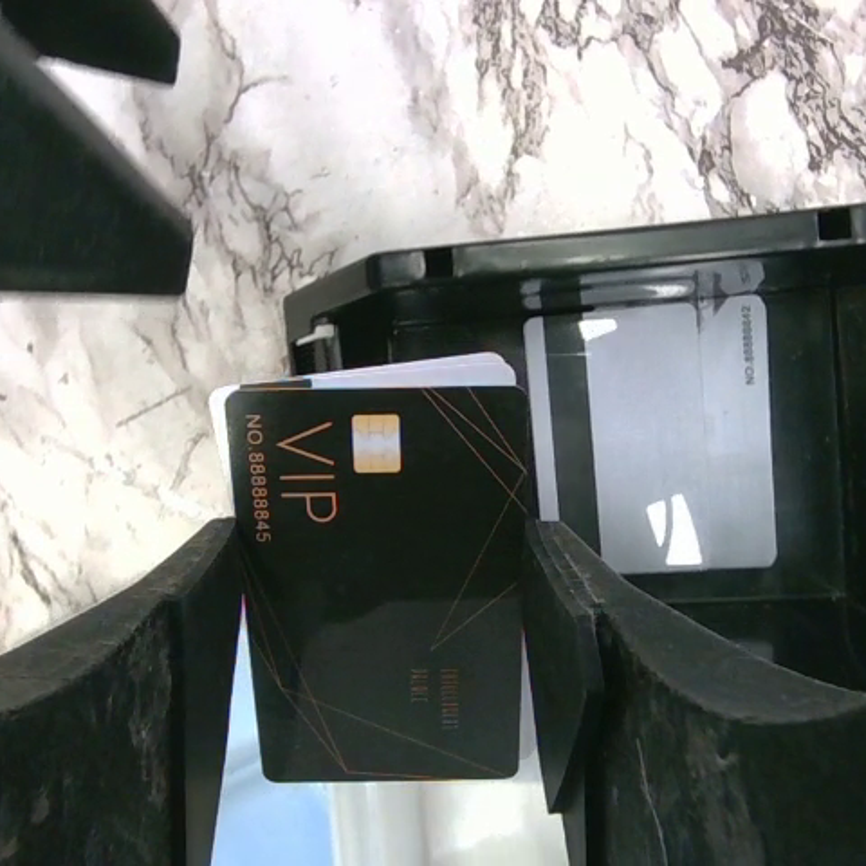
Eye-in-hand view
Tell me the gap between the fingertips and the thin card at pixel (383, 497).
1.0 cm
